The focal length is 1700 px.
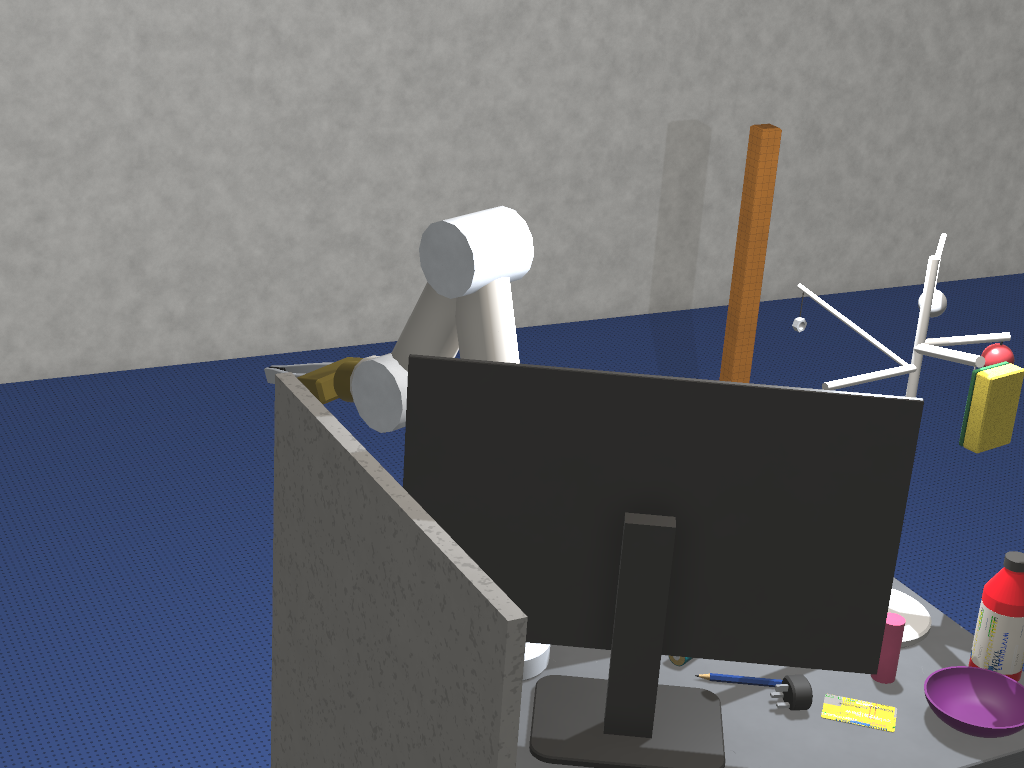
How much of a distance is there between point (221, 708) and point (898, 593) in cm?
144.1

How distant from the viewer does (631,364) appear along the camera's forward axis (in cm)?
489.9

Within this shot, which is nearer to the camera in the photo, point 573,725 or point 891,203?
point 573,725

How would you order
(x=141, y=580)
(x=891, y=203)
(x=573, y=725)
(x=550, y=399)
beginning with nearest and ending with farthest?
(x=550, y=399) → (x=573, y=725) → (x=141, y=580) → (x=891, y=203)

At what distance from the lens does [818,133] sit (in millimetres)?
5310

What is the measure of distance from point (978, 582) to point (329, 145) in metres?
2.058

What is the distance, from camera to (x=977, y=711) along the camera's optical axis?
6.672ft

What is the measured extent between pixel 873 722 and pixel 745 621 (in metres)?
0.241

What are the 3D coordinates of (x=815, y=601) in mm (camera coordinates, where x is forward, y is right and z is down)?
(1876, 335, 240)

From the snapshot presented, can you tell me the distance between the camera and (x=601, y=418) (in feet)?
5.935

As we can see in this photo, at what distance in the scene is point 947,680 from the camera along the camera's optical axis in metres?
2.060

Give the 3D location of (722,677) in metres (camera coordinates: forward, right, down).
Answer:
(2.059, 0.255, 0.356)

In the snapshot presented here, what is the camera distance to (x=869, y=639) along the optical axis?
1890 mm

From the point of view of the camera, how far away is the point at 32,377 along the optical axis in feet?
14.824

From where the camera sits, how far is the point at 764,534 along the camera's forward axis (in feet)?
6.065

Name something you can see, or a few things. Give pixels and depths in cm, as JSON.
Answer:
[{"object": "charger", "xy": [794, 693], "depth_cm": 199.9}, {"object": "bottle", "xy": [1002, 621], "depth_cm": 206.7}]

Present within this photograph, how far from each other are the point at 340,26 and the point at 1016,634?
2.944 meters
